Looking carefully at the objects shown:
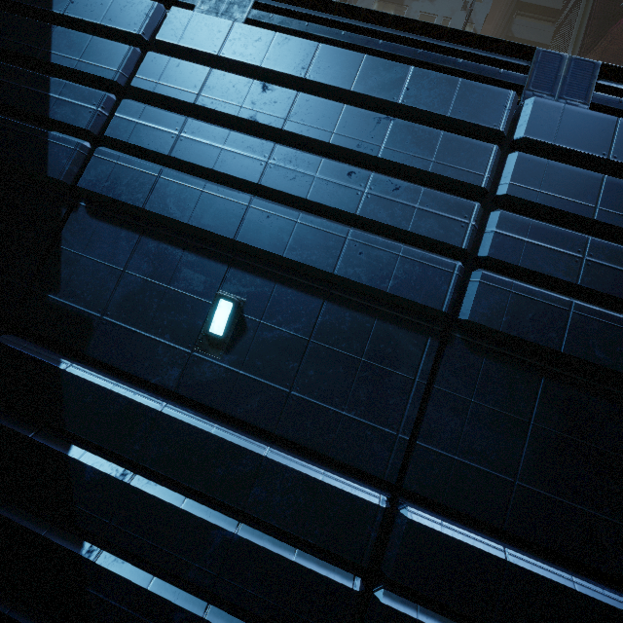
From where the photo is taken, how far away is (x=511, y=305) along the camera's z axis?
4.03 metres

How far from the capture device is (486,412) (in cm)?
402

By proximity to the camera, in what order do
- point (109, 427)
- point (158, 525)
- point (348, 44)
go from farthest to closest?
1. point (348, 44)
2. point (109, 427)
3. point (158, 525)

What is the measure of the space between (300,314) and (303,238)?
1.07 metres

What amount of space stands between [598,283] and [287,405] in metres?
4.33

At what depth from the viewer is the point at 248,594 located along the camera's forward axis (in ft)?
11.9

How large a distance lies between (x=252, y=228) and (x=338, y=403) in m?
2.71

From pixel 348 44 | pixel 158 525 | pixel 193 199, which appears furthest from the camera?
pixel 348 44

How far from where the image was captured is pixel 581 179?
427 cm

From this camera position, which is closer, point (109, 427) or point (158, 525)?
point (158, 525)

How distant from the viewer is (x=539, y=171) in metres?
4.32

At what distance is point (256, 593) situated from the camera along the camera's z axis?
3627 mm

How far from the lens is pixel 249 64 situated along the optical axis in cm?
496

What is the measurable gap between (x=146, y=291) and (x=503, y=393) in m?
5.15

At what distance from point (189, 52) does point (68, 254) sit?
12.5ft

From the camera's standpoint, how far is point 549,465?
386 centimetres

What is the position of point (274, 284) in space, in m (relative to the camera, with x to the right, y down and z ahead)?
(-0.54, -0.39, 4.50)

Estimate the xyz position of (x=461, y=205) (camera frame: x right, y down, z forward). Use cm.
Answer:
(208, -146, 431)

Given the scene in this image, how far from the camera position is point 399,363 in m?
4.19

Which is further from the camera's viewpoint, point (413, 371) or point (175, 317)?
point (175, 317)

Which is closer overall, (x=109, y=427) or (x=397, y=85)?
(x=109, y=427)

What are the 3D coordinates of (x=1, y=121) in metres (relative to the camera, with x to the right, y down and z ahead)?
(-5.04, -3.09, 5.06)

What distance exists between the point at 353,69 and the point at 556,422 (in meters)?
5.77
